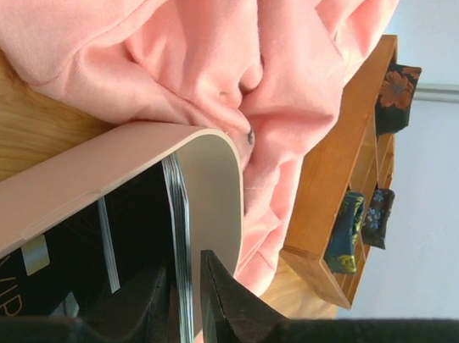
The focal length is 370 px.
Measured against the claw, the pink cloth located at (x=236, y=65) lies right.
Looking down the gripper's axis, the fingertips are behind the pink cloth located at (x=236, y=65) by 6.0 cm.
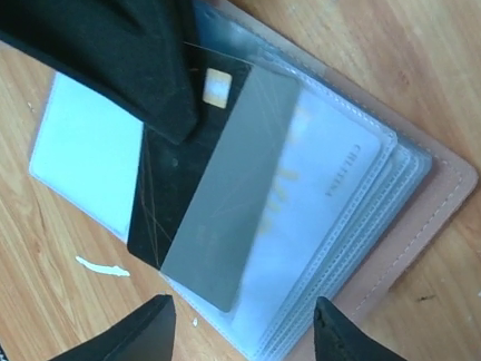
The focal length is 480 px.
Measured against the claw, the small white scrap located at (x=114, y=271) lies left.
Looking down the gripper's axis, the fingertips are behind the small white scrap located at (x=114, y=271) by 5.3 cm.
